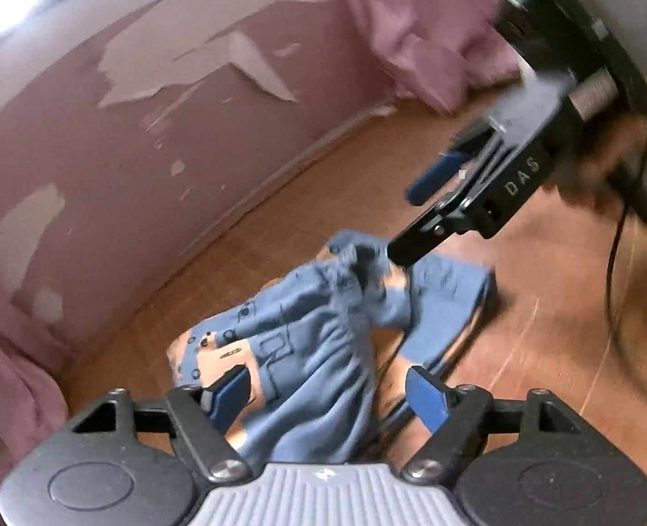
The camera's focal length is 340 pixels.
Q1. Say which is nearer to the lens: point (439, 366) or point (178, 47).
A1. point (439, 366)

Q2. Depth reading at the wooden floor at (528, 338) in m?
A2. 0.185 m

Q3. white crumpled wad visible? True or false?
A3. false

